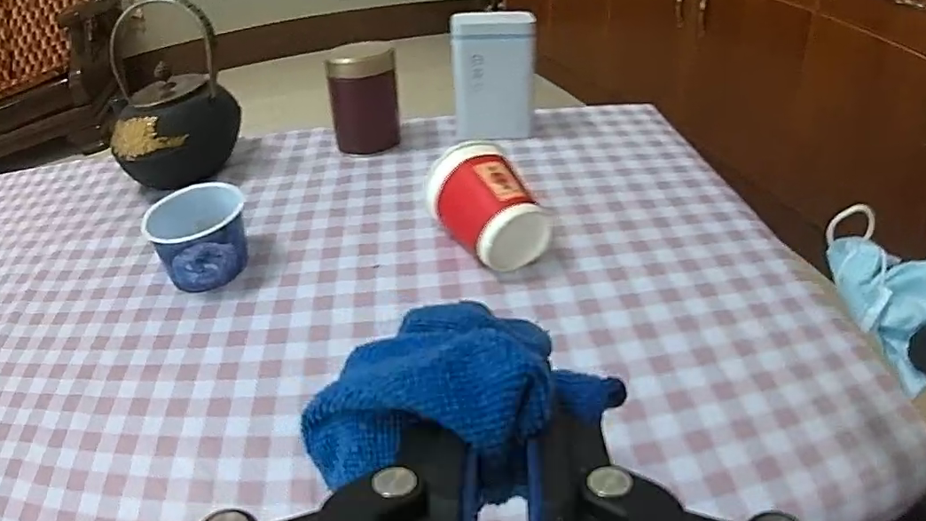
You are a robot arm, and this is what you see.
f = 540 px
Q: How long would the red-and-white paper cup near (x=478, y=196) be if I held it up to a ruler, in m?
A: Roughly 0.098 m at its longest.
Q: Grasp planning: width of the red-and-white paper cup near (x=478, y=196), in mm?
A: It measures about 59 mm.
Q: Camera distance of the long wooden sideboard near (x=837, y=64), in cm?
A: Roughly 92.0 cm.
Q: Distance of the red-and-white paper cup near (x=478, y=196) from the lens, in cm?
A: It's roughly 36.4 cm from the lens.
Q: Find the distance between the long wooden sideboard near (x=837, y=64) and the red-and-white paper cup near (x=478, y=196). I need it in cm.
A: It's about 96.3 cm.
